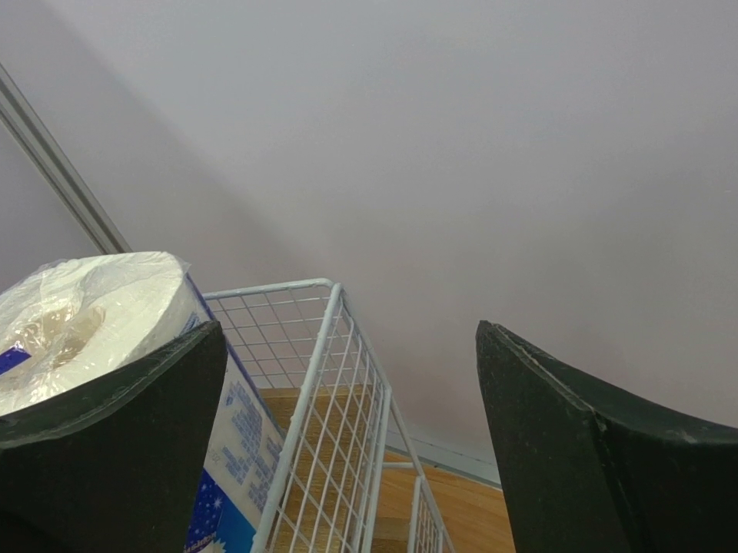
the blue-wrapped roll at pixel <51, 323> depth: 170 mm
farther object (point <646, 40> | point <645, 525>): point <646, 40>
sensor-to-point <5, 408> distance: 141 mm
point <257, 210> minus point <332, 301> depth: 317 mm
